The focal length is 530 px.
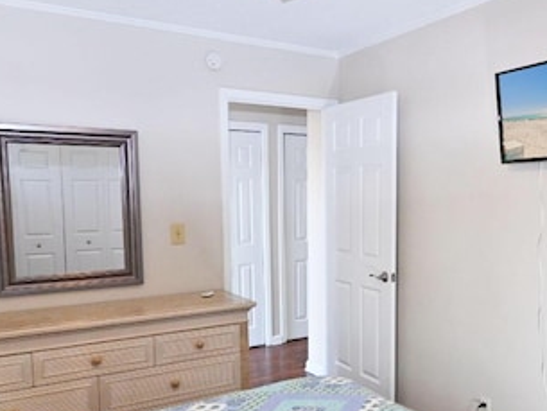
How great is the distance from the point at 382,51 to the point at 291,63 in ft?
2.05

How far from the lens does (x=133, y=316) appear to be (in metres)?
2.72

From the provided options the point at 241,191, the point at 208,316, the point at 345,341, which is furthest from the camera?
the point at 241,191

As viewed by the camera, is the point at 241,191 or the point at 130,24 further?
the point at 241,191

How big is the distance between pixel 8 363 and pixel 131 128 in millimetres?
1387

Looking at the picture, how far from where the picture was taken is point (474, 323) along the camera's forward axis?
2686mm

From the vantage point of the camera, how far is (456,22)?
2.80 meters

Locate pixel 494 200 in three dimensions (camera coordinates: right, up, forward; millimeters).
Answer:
(1114, 26, 2569)

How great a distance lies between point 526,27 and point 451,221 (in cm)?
103

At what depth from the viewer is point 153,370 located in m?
2.78

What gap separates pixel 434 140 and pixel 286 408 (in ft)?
5.80

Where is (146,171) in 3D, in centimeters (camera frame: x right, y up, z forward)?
(-72, 19, 322)

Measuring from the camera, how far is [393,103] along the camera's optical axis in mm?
3099

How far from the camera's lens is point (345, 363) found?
3.61 metres

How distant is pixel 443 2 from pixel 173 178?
1805 mm

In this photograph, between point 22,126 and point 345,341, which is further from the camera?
point 345,341

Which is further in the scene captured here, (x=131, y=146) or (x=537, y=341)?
(x=131, y=146)

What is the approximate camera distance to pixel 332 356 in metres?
3.72

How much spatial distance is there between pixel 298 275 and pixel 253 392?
10.1 ft

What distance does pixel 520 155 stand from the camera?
235cm

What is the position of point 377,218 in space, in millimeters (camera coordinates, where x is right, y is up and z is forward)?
(653, -82, 3235)

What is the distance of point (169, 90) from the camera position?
327 cm

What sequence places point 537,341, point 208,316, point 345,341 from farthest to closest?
point 345,341
point 208,316
point 537,341
